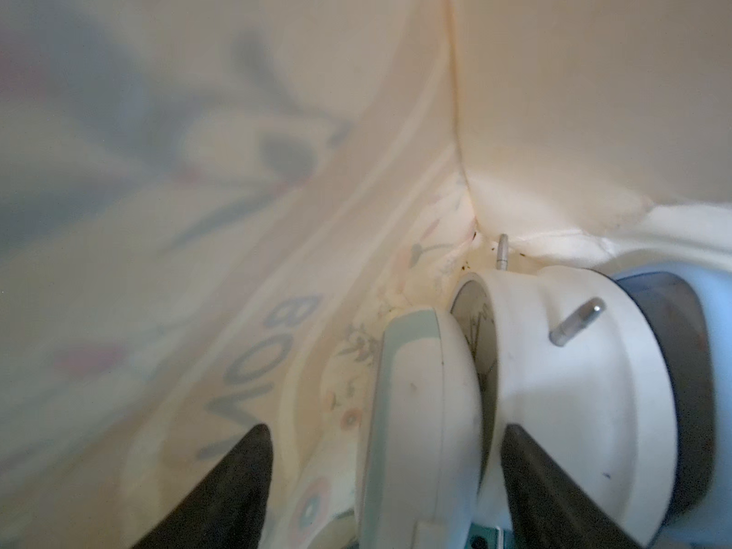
please estimate depth for the surface at (272, 504)
Answer in m. Approximately 0.187 meters
What depth would a depth sensor at the camera report for the surface at (557, 417), in m? Approximately 0.092 meters
So is the surface at (575, 460) further from the camera than 0.17 meters, would you say? True or false? False
